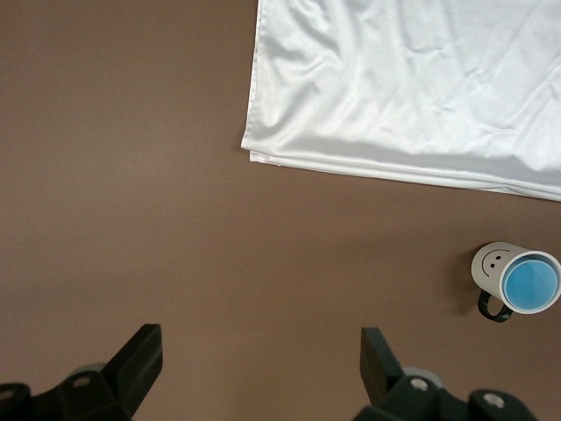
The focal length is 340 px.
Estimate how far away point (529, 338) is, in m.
0.592
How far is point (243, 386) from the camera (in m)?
0.601
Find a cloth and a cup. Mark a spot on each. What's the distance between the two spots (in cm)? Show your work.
Cloth: pixel (423, 91), depth ≈ 53.4 cm
Cup: pixel (522, 276), depth ≈ 49.3 cm
Gap in the image plane ≈ 31.3 cm
Depth gap = 53.4 - 49.3 = 4.1 cm
Distance = sqrt(gap in the image plane^2 + depth gap^2) = sqrt(31.3^2 + 4.1^2) = 31.6 cm
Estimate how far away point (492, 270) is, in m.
0.516
